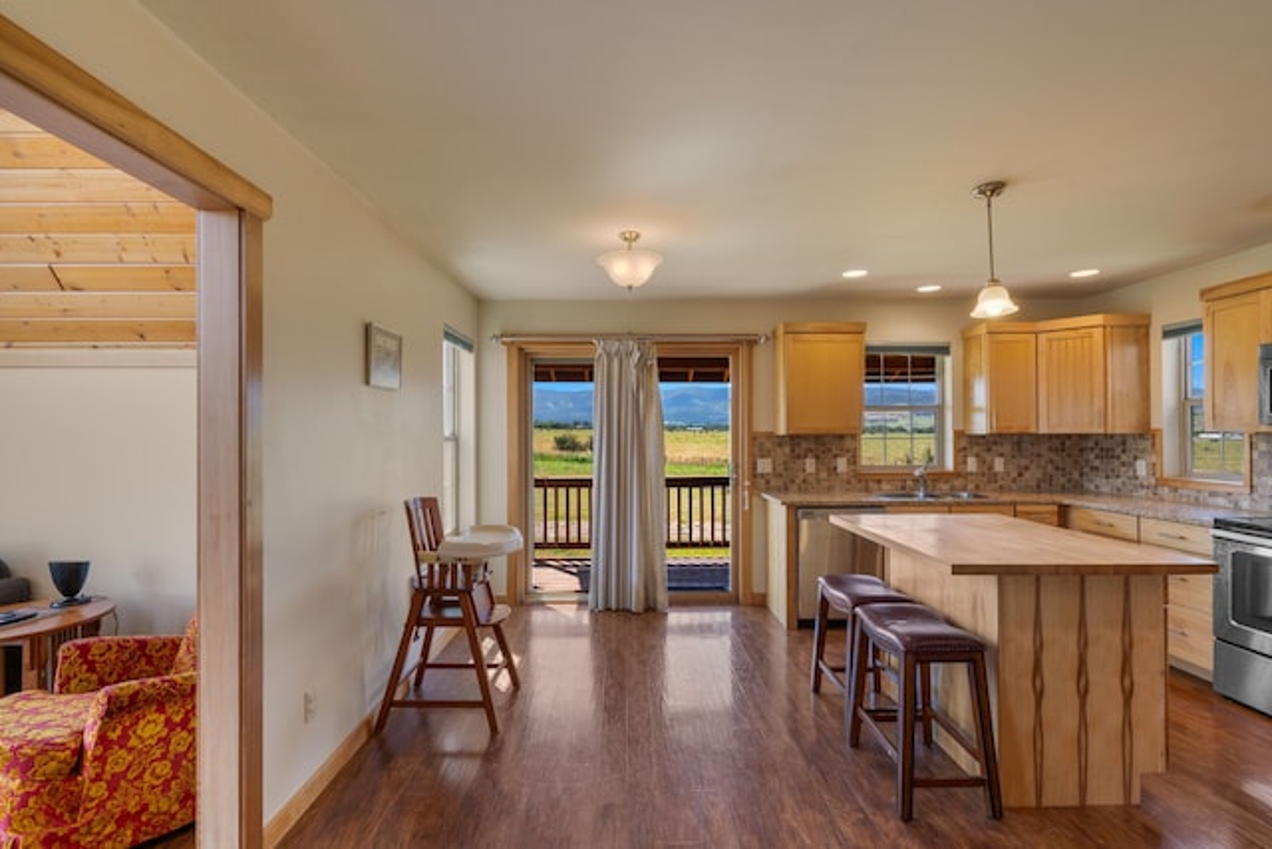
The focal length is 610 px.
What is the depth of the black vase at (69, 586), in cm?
279.3
